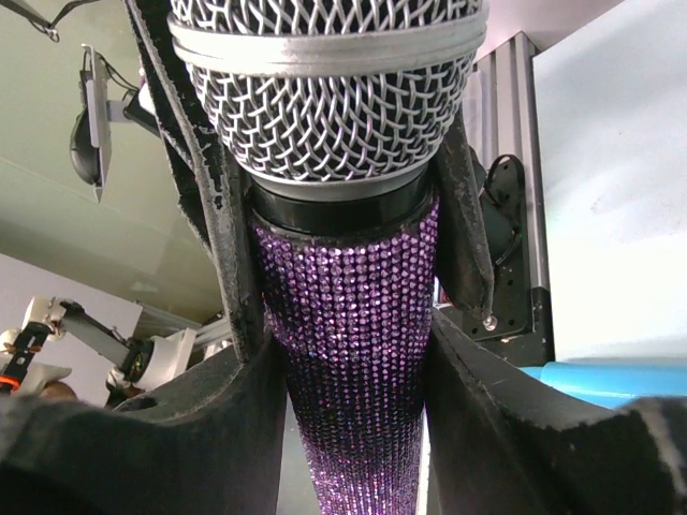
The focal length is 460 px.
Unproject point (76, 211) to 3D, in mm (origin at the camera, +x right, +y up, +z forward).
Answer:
(-857, 146, 1502)

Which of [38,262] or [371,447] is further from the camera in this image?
[38,262]

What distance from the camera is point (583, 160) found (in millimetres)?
430

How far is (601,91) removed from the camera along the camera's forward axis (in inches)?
17.63

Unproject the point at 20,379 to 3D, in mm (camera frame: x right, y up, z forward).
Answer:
(-629, -238, 910)

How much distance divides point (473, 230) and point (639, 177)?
0.37 meters

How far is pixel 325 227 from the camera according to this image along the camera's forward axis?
3.32 inches

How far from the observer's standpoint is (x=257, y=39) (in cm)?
6.4

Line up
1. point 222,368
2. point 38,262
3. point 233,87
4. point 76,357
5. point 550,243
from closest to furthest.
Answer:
1. point 233,87
2. point 222,368
3. point 550,243
4. point 76,357
5. point 38,262

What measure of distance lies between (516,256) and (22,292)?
1814 millimetres

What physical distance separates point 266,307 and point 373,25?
6.2 centimetres

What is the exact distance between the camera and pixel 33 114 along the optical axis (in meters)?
1.20

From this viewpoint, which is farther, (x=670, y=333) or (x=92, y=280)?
(x=92, y=280)

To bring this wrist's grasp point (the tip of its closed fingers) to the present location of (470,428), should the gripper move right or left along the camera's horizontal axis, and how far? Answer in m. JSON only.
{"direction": "right", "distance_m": 0.018}

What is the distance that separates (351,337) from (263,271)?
2.3 centimetres

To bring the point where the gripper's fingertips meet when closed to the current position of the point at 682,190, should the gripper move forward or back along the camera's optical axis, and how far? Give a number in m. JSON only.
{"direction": "forward", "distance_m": 0.196}

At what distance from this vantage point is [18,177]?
1375 mm

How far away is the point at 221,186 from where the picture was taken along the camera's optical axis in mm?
90

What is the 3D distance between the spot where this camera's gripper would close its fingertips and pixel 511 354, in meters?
0.30

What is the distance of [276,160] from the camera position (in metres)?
0.08

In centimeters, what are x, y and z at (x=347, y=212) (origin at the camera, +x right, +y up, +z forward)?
(0.1, 0.8, 8.2)

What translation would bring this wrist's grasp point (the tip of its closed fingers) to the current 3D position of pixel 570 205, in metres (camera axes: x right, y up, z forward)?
(0.206, 0.066, 0.271)

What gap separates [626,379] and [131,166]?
137.4 centimetres

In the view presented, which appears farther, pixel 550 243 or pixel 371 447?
pixel 550 243

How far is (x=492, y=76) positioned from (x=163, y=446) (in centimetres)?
63.9

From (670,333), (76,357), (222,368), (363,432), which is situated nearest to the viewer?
(222,368)

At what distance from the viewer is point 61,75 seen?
3.634 ft
